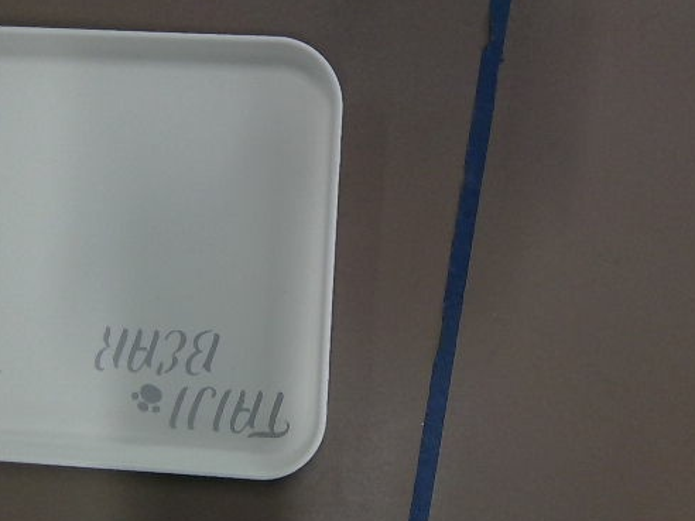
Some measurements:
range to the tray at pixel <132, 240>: 337 mm
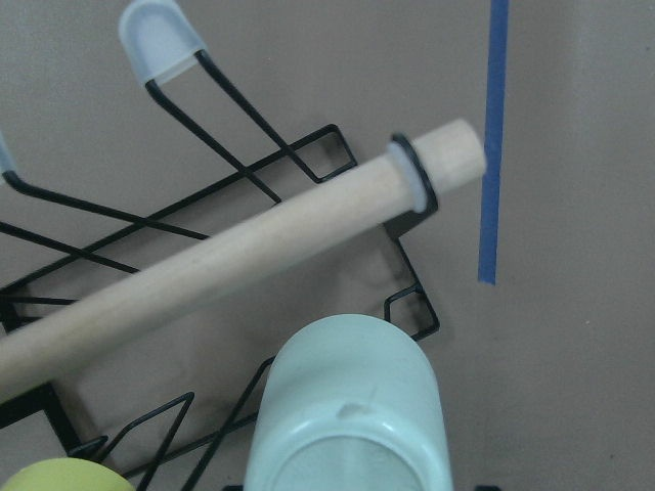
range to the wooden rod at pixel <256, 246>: 105 mm
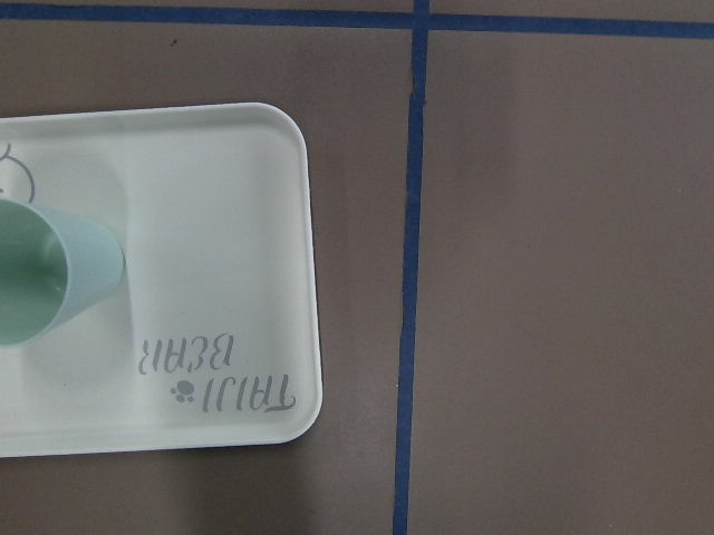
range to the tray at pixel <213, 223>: 340 mm
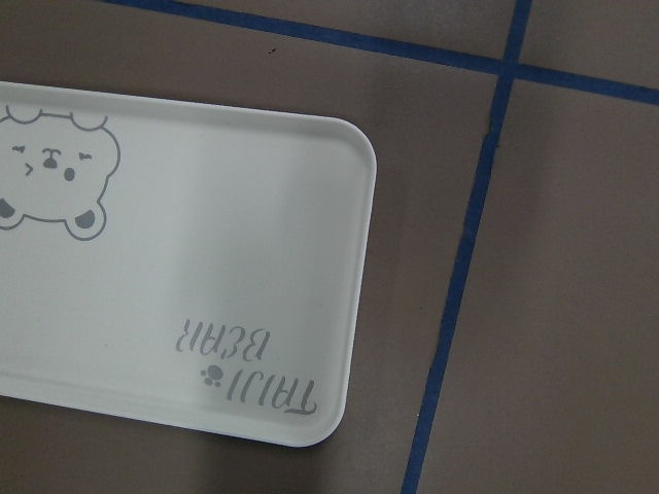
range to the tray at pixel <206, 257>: 335 mm
